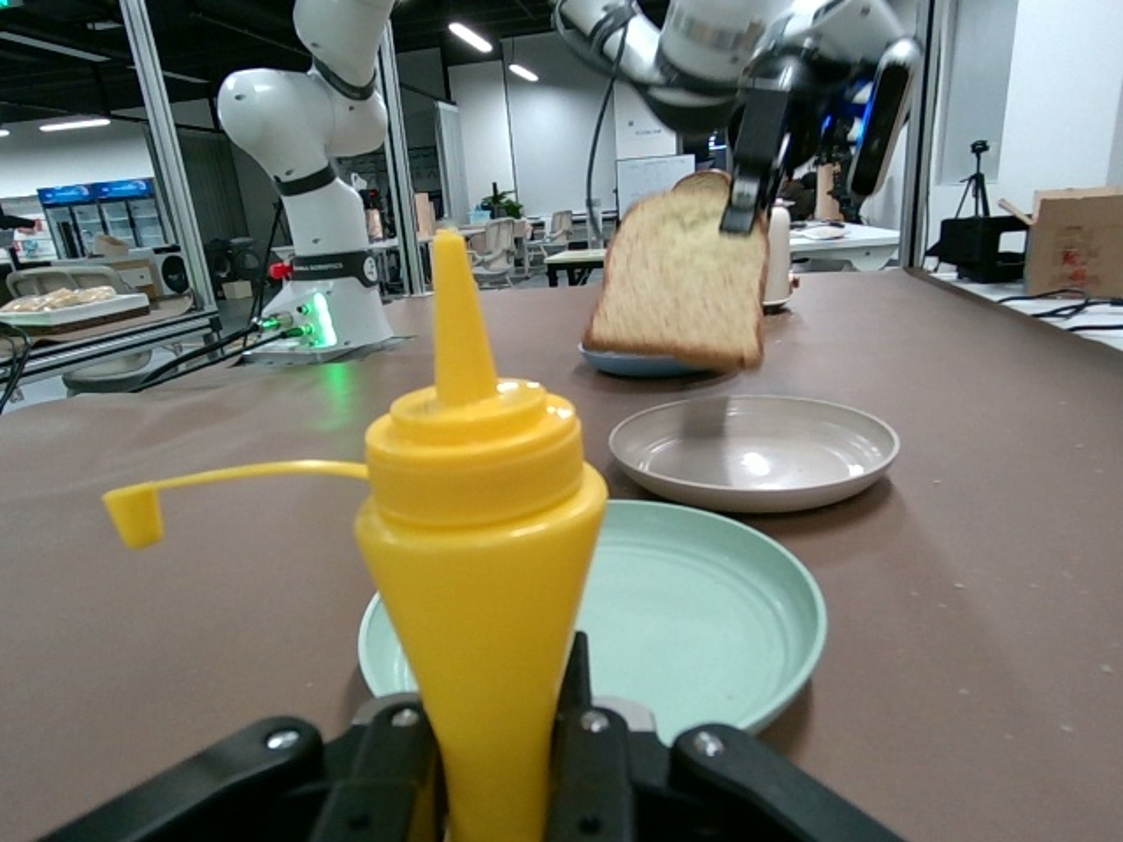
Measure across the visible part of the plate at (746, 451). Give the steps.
True size: about 18.6 cm
Opposite edges: (613, 454), (895, 454)
Size in pixels = 895 - 613 = 282 px
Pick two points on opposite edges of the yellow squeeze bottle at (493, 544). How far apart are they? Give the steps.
True size: about 3.5 cm
Opposite edges: (359, 519), (588, 562)
Size in pixels = sqrt((588 - 359)^2 + (562 - 519)^2) = 233 px
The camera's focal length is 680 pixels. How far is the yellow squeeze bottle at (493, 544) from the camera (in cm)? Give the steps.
Distance = focal length * true size / size in pixels = 680 * 3.5 / 233 = 10.2 cm
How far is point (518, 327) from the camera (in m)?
1.135
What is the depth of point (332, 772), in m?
0.111
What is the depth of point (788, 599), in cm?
30.4
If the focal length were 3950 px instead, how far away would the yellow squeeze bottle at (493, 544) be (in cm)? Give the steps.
Distance = focal length * true size / size in pixels = 3950 * 3.5 / 233 = 59.3 cm
